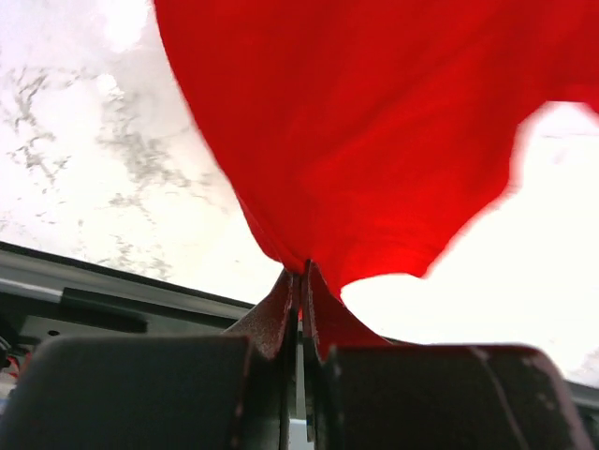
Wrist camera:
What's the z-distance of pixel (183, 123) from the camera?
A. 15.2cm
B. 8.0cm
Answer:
A
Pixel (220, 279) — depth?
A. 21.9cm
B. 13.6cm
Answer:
A
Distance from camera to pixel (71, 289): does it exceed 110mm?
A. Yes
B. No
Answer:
A
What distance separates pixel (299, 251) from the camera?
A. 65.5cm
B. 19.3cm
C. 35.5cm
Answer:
B
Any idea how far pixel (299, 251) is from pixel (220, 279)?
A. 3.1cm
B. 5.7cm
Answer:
B
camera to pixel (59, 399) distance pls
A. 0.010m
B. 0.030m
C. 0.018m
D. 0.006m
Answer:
B
